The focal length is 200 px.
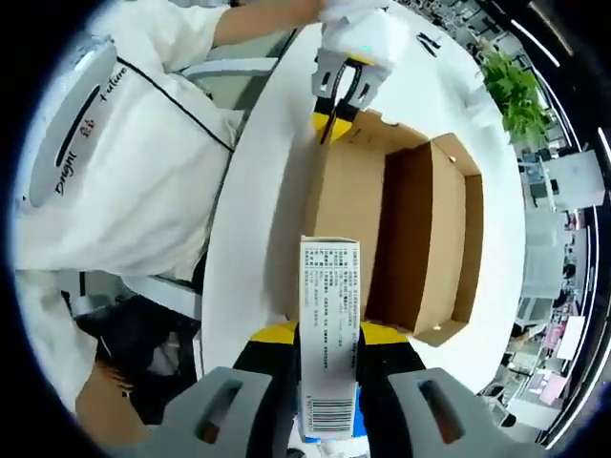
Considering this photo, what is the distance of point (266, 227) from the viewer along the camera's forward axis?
262 mm

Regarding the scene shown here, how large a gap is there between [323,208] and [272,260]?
102 mm

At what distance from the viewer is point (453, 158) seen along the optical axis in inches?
11.01

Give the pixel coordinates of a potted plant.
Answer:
(516, 86)

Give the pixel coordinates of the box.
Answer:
(401, 219)

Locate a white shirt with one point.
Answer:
(124, 162)

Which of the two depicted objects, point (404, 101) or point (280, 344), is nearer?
point (280, 344)

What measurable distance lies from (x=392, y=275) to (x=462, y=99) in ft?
2.41

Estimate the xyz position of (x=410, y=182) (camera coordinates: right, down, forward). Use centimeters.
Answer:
(13.6, -7.7, 28.1)

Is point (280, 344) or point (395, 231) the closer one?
point (280, 344)

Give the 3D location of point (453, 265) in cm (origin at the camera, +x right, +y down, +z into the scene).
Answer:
(22.5, 5.7, 28.8)

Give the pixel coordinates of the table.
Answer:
[496, 191]

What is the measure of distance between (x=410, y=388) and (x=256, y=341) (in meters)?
0.07

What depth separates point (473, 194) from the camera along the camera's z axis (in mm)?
308

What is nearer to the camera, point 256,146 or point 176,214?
point 176,214

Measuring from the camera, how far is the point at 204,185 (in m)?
0.25

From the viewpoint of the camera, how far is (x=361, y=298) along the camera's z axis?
297 millimetres

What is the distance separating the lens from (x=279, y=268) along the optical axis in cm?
26.3

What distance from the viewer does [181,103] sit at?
0.19m

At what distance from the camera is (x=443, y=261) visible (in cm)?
25.7

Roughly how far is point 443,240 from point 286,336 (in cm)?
25.9
